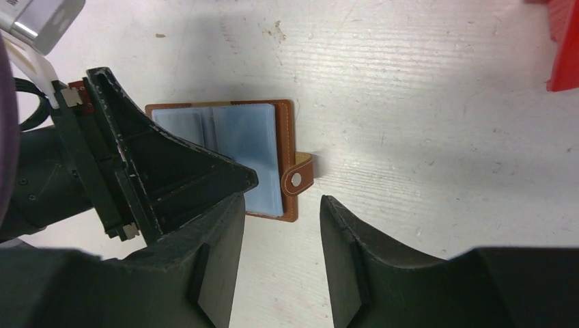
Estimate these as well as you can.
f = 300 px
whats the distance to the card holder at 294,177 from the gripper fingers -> About 70 millimeters
